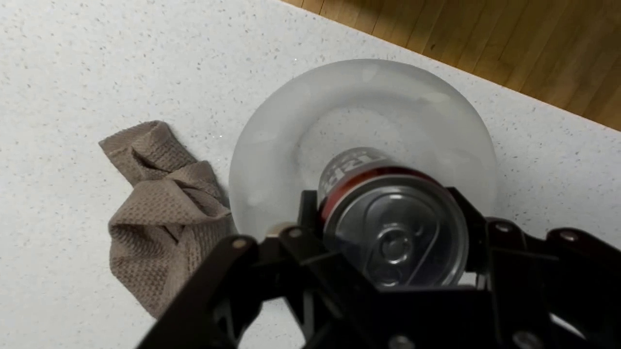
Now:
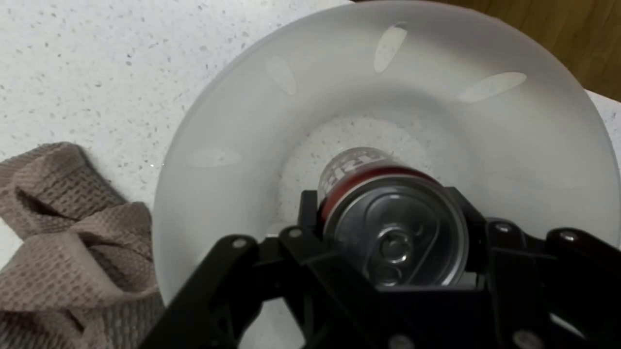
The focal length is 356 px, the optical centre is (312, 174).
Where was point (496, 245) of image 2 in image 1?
on the gripper
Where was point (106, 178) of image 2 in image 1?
[183, 144]
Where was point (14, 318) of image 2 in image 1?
[134, 230]
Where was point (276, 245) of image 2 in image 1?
on the gripper
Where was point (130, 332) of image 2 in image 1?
[208, 239]
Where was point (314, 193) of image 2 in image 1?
on the gripper
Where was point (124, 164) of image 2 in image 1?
[195, 135]
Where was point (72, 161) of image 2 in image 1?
[165, 134]
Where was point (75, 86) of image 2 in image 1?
[163, 83]
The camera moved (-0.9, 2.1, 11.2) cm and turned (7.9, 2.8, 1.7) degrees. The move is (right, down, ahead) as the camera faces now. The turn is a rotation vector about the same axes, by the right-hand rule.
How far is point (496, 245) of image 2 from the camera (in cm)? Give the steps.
Same point in image 1: it moves with the camera, so can't triangulate
Depth ≈ 11.5 cm
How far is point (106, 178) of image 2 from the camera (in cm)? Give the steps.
Same point in image 1: (183, 144)
Lens distortion: small
Without the rotation = (183, 144) rotated by (-7.9, -2.8, -1.7) degrees = (163, 197)
Parallax in x = 163 − 106 = 57 px
Pixels from centre = 163 − 312 = -149 px
Depth = (focal length × move right − pixels from centre × move ahead) ÷ parallax = (356 × (-0.9) − (-149) × 11.2) ÷ 57 = (-320.4 − (-1668.8)) ÷ 57 = 1348.4 ÷ 57 = 23.7 cm
